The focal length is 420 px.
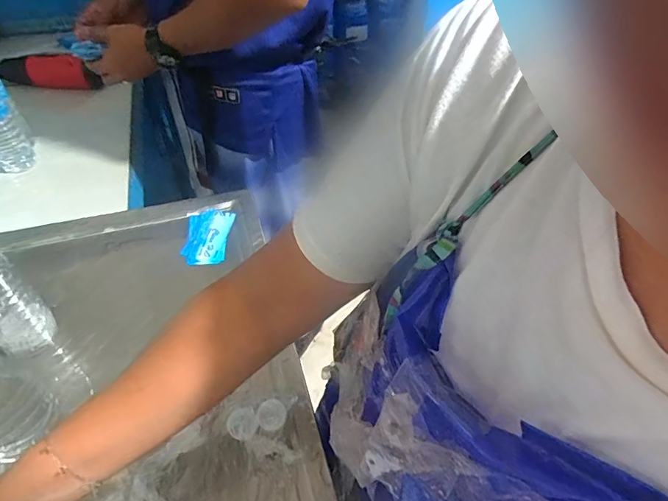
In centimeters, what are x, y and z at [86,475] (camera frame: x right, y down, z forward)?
(-18.8, 17.1, 32.1)

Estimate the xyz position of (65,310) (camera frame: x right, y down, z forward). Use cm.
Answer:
(-34.7, 7.7, 54.5)

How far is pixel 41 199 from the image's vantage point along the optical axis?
2.526ft

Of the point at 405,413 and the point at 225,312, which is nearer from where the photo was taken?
the point at 405,413

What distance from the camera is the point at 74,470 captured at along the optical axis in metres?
0.317

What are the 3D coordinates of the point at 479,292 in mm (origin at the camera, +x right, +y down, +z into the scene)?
(72, 21, 209)

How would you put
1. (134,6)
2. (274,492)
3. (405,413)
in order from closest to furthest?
(405,413), (274,492), (134,6)

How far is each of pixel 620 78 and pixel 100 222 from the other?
0.680 meters

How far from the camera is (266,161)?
0.858 meters

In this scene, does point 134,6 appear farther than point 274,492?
Yes

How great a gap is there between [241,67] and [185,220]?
28.2cm

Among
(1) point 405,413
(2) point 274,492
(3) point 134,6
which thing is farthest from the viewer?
(3) point 134,6

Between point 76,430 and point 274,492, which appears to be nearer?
point 76,430

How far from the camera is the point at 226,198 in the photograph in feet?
2.297

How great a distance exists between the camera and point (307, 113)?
855 mm

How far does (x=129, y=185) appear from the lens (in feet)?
2.683

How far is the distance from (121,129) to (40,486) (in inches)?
36.73

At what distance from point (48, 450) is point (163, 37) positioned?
0.607 metres

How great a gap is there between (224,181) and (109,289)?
1.250 ft

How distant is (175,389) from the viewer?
332mm

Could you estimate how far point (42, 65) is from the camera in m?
0.974

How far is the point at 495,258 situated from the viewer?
7.95 inches

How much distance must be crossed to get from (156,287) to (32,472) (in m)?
0.302
